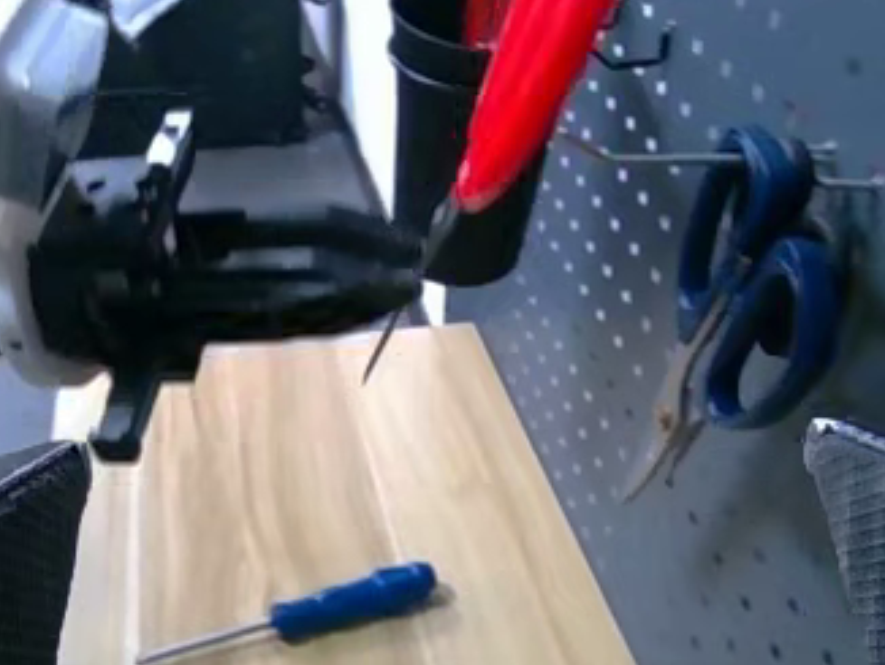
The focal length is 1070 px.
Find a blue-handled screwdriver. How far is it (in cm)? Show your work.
Position in the image: (397, 590)
Opposite edges: (143, 656), (435, 580)
Size in pixels = √((435 − 143)² + (656 − 580)²) = 302 px
Real size ≈ 14.3 cm
Distance from the camera = focal length × real size / size in pixels = 1070 × 14.3 / 302 = 50.7 cm
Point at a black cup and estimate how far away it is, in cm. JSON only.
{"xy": [438, 74], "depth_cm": 42.0}
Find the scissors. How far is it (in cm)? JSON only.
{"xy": [769, 291], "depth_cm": 29.9}
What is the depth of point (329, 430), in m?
0.638
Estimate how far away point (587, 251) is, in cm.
51.0
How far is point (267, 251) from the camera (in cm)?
32.8
